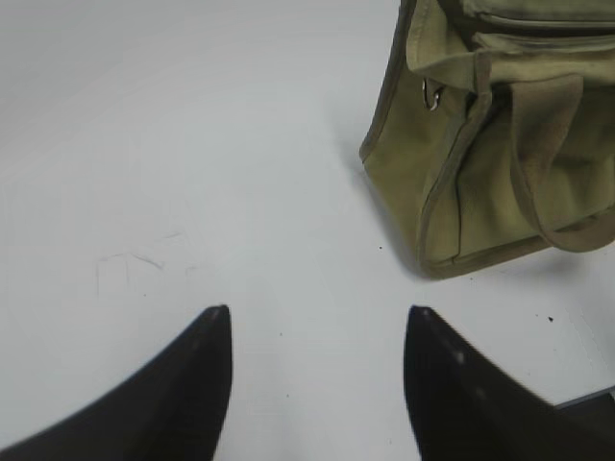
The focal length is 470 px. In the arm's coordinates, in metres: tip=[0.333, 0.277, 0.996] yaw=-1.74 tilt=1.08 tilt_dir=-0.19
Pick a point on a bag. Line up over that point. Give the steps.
Bag: at (479, 173)
Where the gripper would land: below the image
Offset right in the image ≈ 0.106 m
Offset up in the image ≈ 0.161 m
Image right, in the arm's axes = (cos(yaw), sin(yaw)) = (cos(-1.74), sin(-1.74)) = (-0.168, -0.986)
Image up, in the arm's axes = (-sin(yaw), cos(yaw)) = (0.986, -0.168)
Move = offset right × image right + offset up × image up = 0.106 × (-0.168, -0.986) + 0.161 × (0.986, -0.168) = (0.141, -0.132) m
New position = tip + move = (0.333, 0.277) + (0.141, -0.132) = (0.474, 0.145) m
Length of the move = √(0.141² + (-0.132)²) = 0.193 m
Lined up before the move (within 0.02 m)? 0.193 ≥ 0.02, so no
